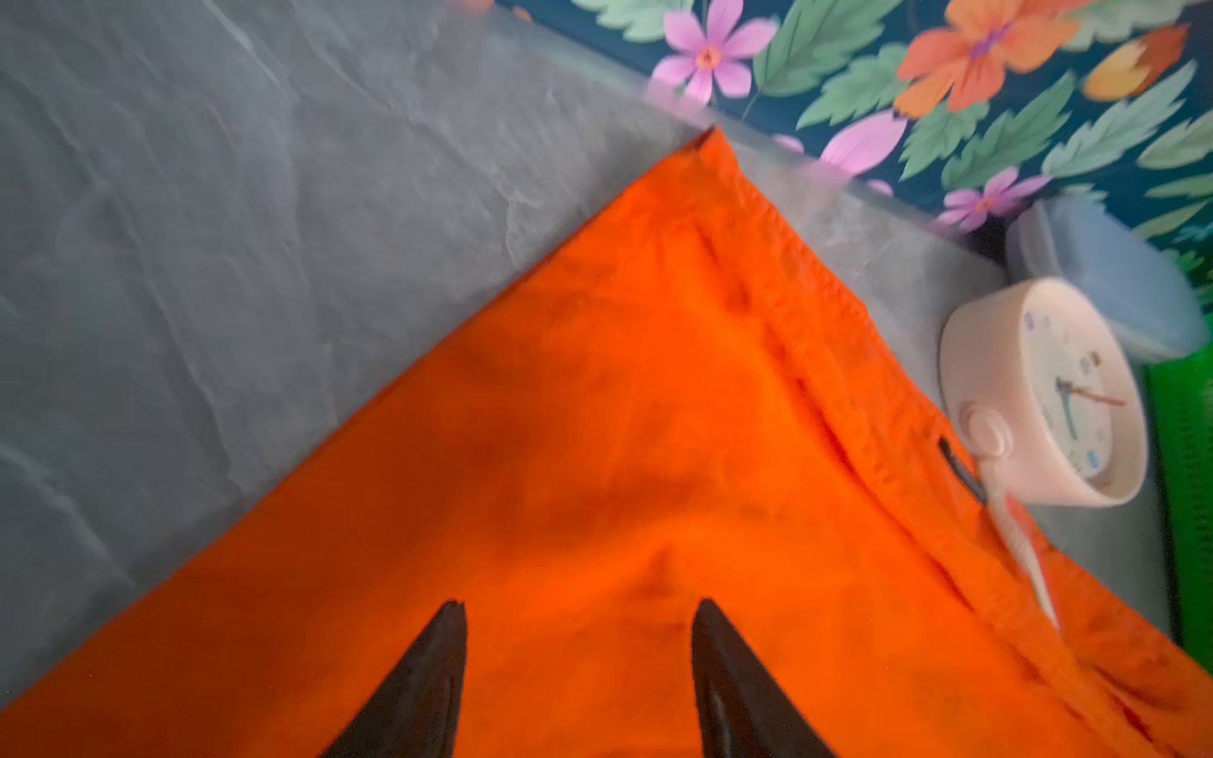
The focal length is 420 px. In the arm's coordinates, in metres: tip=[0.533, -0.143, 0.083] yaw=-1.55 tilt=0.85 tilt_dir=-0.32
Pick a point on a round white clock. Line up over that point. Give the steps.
Round white clock: at (1042, 401)
Where the gripper would land: (519, 598)
Offset right in the image ~ 0.287 m
Offset up in the image ~ 0.082 m
Image right, in the arm's axes = (cos(yaw), sin(yaw)) = (cos(-1.55), sin(-1.55)) = (0.021, -1.000)
Image up, in the arm's axes = (-sin(yaw), cos(yaw)) = (1.000, 0.021)
Move = offset right * image right + offset up * image up = 0.287 * (0.021, -1.000) + 0.082 * (1.000, 0.021) = (0.088, -0.285) m
Goal = tip + move = (0.533, -0.143) + (0.088, -0.285) = (0.621, -0.428) m
Length of the move = sqrt(0.088**2 + (-0.285)**2) = 0.298 m
Lined up to begin with (within 0.02 m)? 0.298 >= 0.02, so no
